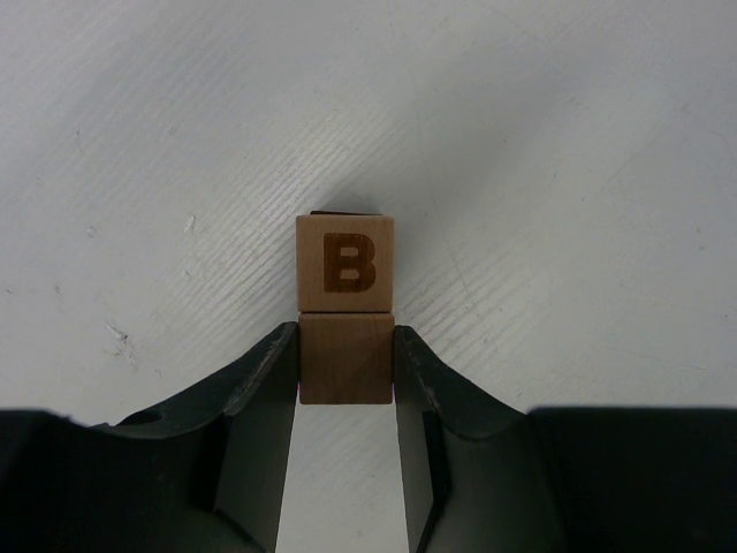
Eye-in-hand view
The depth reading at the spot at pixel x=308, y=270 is 13.4 centimeters.
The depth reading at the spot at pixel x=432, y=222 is 19.6 centimeters.
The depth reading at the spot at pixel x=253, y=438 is 8.9 centimeters.
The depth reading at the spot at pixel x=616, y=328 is 20.6 centimeters.
